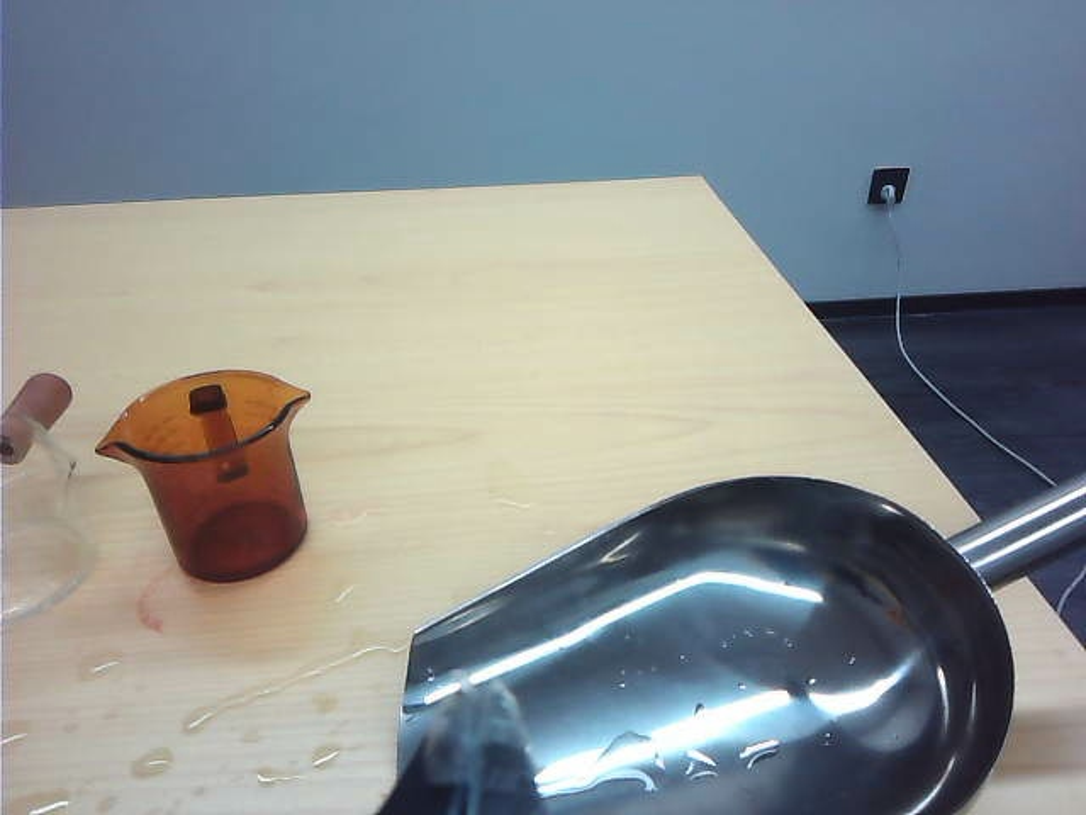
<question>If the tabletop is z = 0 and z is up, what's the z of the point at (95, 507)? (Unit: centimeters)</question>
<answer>0.0 centimeters.</answer>
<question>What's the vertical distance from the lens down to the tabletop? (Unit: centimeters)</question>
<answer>21.5 centimeters.</answer>
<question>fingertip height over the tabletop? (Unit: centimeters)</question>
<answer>13.2 centimeters.</answer>
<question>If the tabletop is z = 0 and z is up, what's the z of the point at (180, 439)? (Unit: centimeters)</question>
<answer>4.2 centimeters.</answer>
